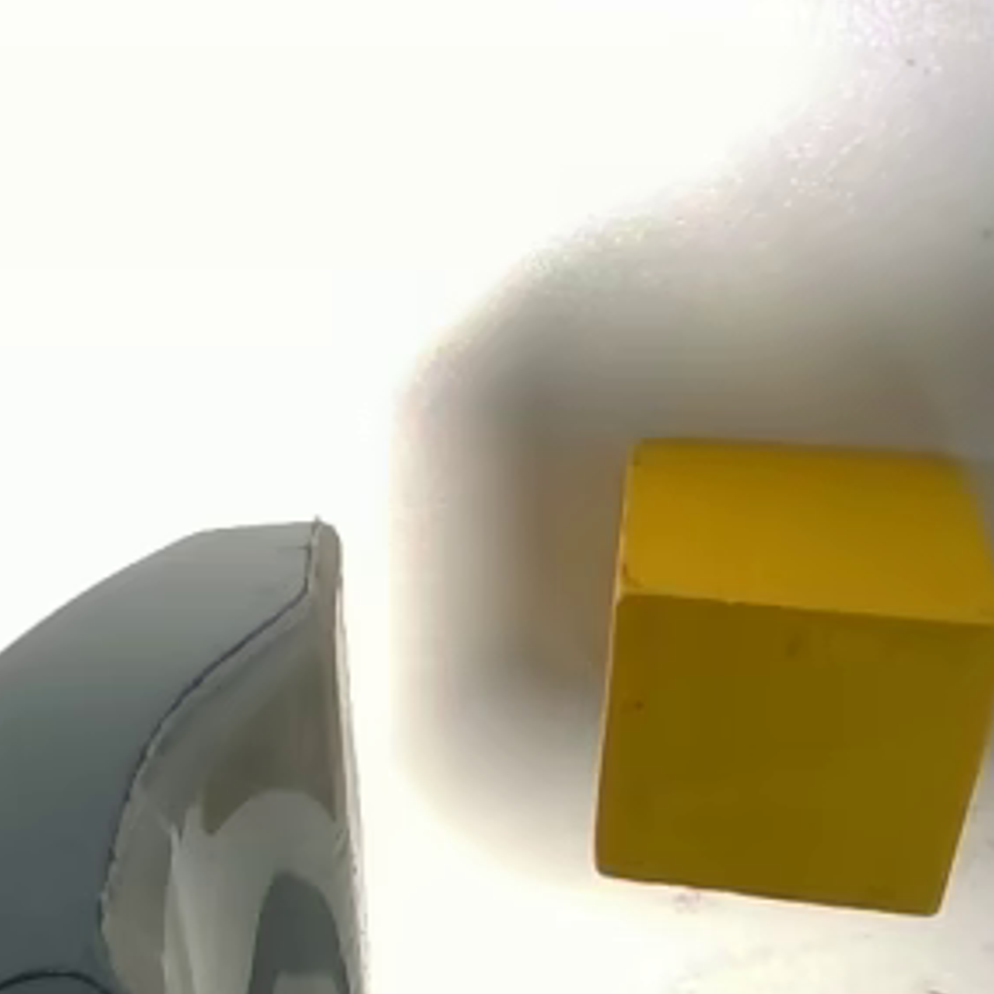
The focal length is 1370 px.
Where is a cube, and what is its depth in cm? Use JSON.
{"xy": [799, 666], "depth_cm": 14.4}
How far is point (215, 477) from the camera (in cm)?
19.5
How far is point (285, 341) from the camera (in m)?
0.18
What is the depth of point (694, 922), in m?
0.22
